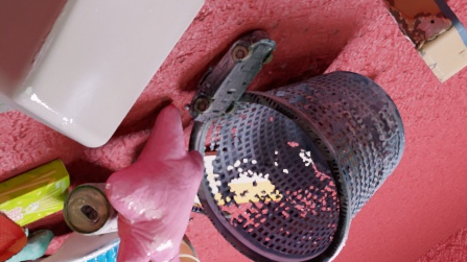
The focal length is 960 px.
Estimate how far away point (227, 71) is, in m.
1.000
